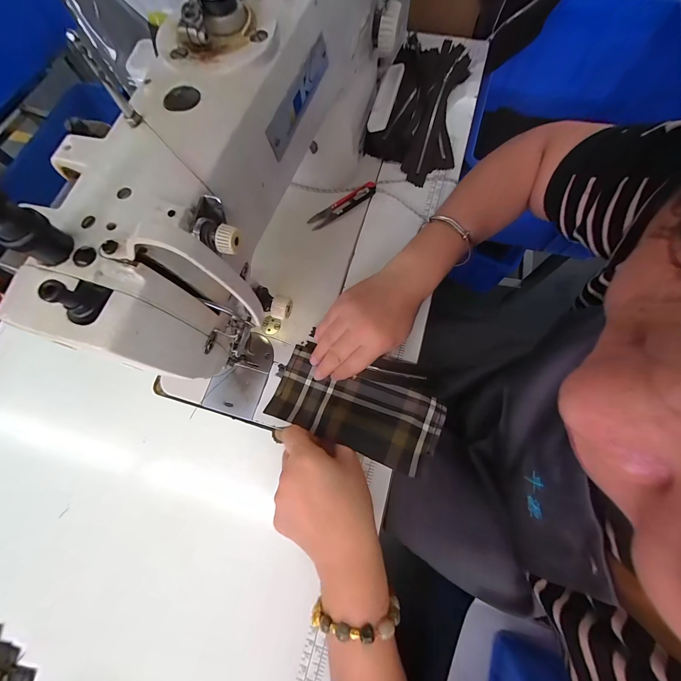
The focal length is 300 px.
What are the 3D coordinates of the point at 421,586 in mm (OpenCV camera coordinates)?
(163, 492, 592)

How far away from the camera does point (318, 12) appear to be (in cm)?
21.8

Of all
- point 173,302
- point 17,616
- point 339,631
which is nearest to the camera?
point 173,302

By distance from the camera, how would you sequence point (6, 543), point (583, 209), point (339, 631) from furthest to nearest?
point (6, 543), point (583, 209), point (339, 631)

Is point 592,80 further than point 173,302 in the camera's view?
Yes

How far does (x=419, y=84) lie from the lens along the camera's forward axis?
1.397ft

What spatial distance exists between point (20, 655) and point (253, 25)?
572 mm

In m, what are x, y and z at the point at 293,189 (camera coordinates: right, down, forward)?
(-0.067, -0.215, 0.420)

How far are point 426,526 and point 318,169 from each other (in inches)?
19.55

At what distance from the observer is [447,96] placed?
1.439 ft

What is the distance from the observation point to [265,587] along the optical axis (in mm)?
448

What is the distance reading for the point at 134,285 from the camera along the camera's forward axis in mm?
146

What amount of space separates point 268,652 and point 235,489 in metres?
0.224

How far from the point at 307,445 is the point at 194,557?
0.331 meters

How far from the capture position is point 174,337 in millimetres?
172

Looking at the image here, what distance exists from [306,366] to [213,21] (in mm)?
286

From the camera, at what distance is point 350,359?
0.995 feet

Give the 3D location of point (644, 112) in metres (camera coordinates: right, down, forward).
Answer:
(0.929, -0.695, 0.901)

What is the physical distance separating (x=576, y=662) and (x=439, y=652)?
1.596 feet

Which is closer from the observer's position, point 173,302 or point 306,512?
point 173,302

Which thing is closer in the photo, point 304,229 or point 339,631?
point 339,631

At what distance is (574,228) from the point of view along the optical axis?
289 millimetres

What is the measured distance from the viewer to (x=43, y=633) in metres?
0.305
